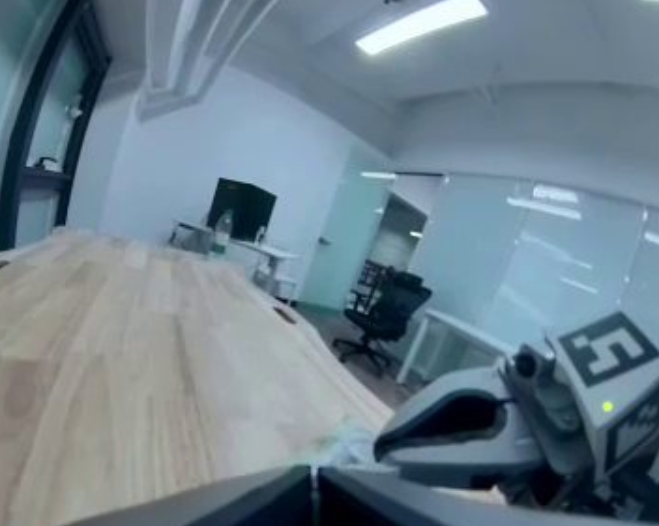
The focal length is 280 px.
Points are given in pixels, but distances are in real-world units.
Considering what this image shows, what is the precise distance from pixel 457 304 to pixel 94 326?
329.4cm

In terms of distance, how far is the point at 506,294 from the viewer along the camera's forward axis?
8.799 ft

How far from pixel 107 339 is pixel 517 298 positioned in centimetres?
316.5

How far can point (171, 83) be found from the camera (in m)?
2.481

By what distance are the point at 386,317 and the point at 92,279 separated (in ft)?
8.956

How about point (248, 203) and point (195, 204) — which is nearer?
point (248, 203)

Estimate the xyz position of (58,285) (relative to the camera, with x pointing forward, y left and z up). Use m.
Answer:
(0.407, 0.508, -0.014)

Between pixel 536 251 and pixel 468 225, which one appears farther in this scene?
pixel 468 225

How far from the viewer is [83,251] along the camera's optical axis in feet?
2.182

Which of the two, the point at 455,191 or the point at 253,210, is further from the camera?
the point at 455,191

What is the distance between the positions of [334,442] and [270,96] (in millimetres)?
3781

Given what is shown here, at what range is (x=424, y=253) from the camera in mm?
3617

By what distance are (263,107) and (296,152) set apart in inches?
26.40

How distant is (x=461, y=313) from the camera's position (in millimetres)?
2992

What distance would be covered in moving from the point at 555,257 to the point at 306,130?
3.124 metres

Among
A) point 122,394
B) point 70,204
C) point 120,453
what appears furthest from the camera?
point 70,204

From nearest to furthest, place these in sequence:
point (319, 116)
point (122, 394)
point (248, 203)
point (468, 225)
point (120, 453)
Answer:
point (120, 453), point (122, 394), point (248, 203), point (468, 225), point (319, 116)

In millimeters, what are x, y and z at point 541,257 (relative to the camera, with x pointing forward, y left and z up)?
(2517, -2102, 144)

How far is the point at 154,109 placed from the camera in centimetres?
256.1

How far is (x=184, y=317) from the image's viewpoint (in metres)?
0.487

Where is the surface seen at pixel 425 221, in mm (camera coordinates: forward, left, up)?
(4008, -1357, 608)

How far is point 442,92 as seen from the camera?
3740 mm

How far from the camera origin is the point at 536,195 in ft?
8.927
